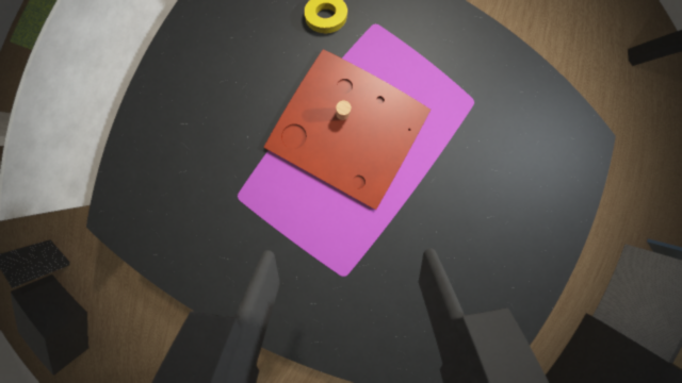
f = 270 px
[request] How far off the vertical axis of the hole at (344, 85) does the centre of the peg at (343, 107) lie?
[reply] 0.04 m
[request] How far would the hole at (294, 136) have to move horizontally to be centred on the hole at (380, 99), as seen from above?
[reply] 0.13 m
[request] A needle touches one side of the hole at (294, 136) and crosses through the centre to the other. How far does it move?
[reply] 0.04 m
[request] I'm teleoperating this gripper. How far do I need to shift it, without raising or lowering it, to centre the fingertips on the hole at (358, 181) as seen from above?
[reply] 0.04 m
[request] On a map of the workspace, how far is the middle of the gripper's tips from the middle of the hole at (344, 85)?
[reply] 0.16 m
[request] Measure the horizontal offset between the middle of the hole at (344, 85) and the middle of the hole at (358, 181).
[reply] 0.14 m
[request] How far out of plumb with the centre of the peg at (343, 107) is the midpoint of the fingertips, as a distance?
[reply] 0.12 m
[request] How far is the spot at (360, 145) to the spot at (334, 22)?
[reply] 0.19 m
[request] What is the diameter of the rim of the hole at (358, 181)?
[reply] 0.02 m
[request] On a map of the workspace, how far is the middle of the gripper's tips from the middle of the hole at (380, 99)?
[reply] 0.16 m
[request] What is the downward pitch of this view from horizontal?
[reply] 86 deg
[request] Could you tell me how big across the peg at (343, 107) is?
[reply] 0.02 m
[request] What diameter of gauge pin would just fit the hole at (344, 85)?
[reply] 0.02 m
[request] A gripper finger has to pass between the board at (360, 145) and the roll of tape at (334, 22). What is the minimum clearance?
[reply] 0.03 m
